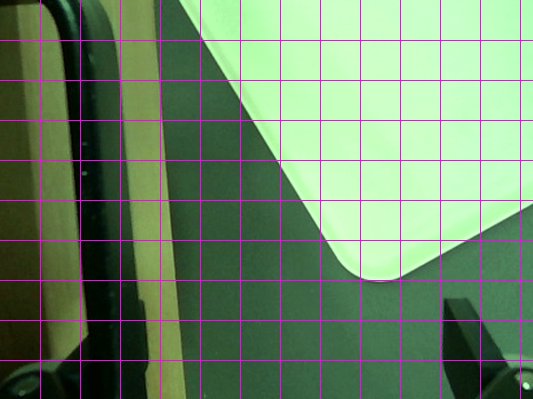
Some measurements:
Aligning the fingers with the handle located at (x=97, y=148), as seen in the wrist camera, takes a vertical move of 0.06 metres up.
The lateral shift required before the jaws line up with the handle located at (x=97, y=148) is 0.04 metres left.
